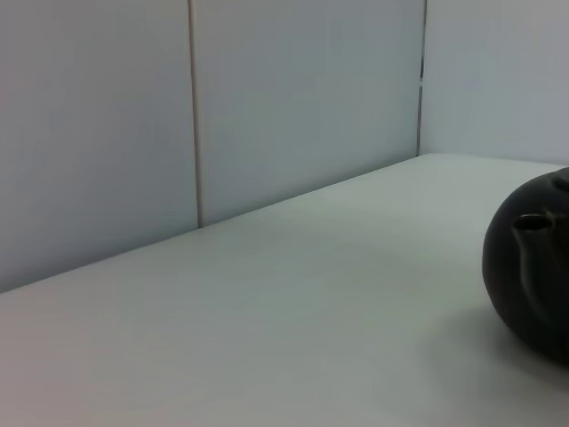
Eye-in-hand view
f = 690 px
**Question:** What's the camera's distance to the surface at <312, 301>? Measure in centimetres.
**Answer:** 43.2 centimetres

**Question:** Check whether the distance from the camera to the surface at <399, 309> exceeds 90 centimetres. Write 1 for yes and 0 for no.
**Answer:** 0

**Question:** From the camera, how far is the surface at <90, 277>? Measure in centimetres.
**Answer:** 48.0 centimetres

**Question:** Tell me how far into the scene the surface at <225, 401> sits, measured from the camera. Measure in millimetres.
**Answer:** 319 millimetres

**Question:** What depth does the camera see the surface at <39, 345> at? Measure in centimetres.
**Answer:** 38.0 centimetres

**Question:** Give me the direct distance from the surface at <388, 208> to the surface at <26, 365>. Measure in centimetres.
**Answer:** 37.7 centimetres

